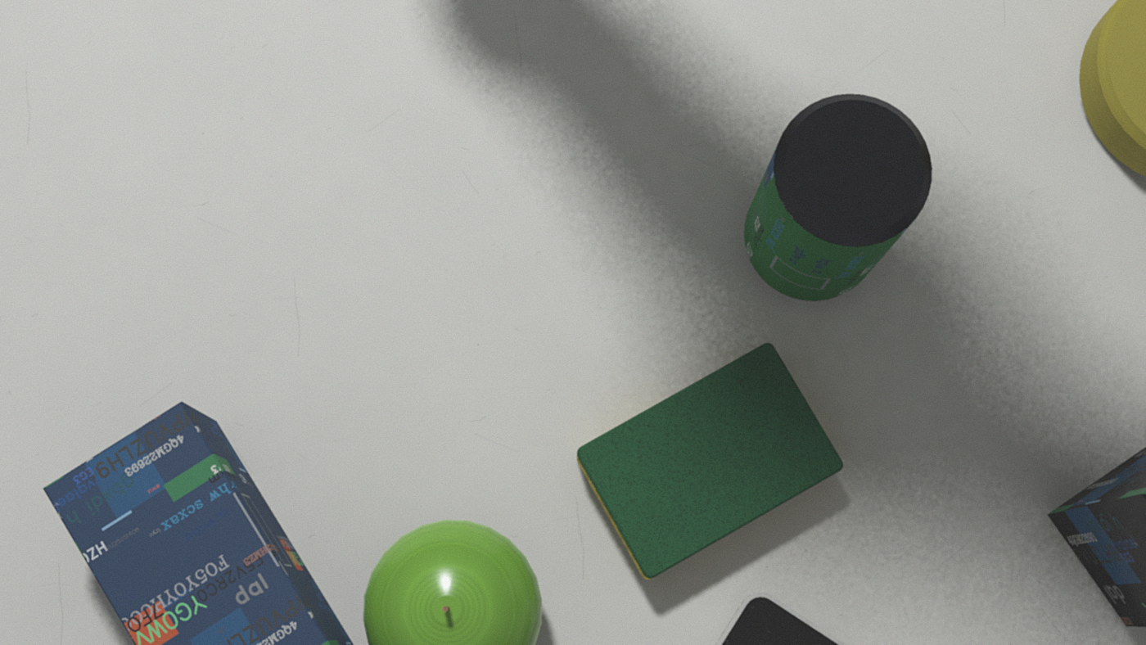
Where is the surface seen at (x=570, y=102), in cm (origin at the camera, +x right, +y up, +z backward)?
(-0.1, 11.0, -78.5)

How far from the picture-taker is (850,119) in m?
0.656

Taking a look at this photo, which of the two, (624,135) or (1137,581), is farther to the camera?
(624,135)

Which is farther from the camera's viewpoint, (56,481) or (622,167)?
(622,167)

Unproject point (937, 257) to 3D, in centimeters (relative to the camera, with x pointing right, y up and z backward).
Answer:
(17.8, 3.2, -77.1)

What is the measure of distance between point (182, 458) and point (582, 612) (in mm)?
198

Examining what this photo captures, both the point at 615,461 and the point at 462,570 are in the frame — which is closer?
the point at 462,570

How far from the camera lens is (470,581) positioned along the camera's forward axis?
26.39 inches

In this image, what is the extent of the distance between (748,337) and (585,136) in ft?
0.421

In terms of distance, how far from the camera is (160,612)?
0.668m

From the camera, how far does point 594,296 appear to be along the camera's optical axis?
30.17 inches

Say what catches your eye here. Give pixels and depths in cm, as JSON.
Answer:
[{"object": "sponge", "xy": [708, 460], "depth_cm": 72.3}]

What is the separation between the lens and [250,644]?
66.5cm

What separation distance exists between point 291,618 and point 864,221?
0.293 metres

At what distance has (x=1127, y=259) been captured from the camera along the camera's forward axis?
0.771 metres

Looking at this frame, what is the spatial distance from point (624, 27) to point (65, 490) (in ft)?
1.144

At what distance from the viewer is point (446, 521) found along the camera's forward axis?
2.297 feet

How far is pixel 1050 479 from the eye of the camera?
751 millimetres
